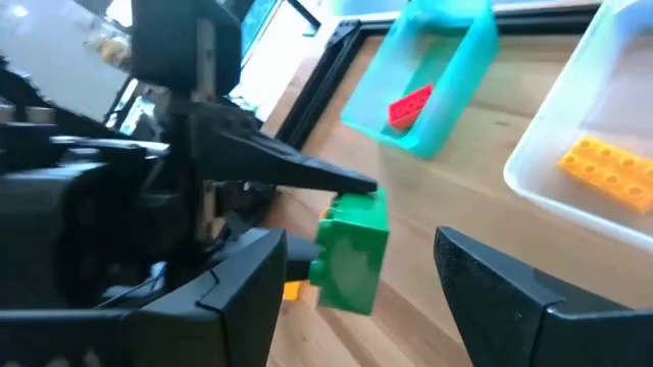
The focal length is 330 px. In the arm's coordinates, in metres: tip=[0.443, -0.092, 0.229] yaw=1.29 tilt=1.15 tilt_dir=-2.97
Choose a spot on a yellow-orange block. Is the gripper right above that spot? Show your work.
Yellow-orange block: pixel (617, 172)
Spot straight below the gripper: (562, 335)
Error right in the picture ≈ 0.078 m
Error up in the picture ≈ 0.100 m
Picture right, in the arm's axes = (cos(yaw), sin(yaw)) = (cos(1.29), sin(1.29)) = (0.277, 0.961)
Picture up, in the arm's axes = (-sin(yaw), cos(yaw)) = (-0.961, 0.277)
Move = error right × picture right + error up × picture up = 0.078 × (0.277, 0.961) + 0.100 × (-0.961, 0.277) = (-0.074, 0.103) m
Target = tip + move = (0.443, -0.092) + (-0.074, 0.103) = (0.369, 0.011) m
Distance to move = √((-0.074)² + 0.103²) = 0.127 m
Lined up (within 0.02 m)? 0.127 ≥ 0.02, so no
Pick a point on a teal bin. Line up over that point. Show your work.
Teal bin: pixel (439, 49)
Spot straight below the gripper: (562, 335)
Error right in the picture ≈ -0.020 m
Error up in the picture ≈ 0.361 m
Picture right, in the arm's axes = (cos(yaw), sin(yaw)) = (cos(1.29), sin(1.29)) = (0.277, 0.961)
Picture up, in the arm's axes = (-sin(yaw), cos(yaw)) = (-0.961, 0.277)
Move = error right × picture right + error up × picture up = -0.020 × (0.277, 0.961) + 0.361 × (-0.961, 0.277) = (-0.352, 0.081) m
Target = tip + move = (0.443, -0.092) + (-0.352, 0.081) = (0.091, -0.011) m
Distance to move = √((-0.352)² + 0.081²) = 0.361 m
Lined up to begin with (within 0.02 m)? 0.361 ≥ 0.02, so no
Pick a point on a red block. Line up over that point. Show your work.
Red block: pixel (404, 110)
Spot straight below the gripper: (562, 335)
Error right in the picture ≈ -0.076 m
Error up in the picture ≈ 0.267 m
Picture right, in the arm's axes = (cos(yaw), sin(yaw)) = (cos(1.29), sin(1.29)) = (0.277, 0.961)
Picture up, in the arm's axes = (-sin(yaw), cos(yaw)) = (-0.961, 0.277)
Move = error right × picture right + error up × picture up = -0.076 × (0.277, 0.961) + 0.267 × (-0.961, 0.277) = (-0.278, 0.001) m
Target = tip + move = (0.443, -0.092) + (-0.278, 0.001) = (0.165, -0.091) m
Distance to move = √((-0.278)² + 0.001²) = 0.278 m
Lined up to begin with (within 0.02 m)? 0.278 ≥ 0.02, so no
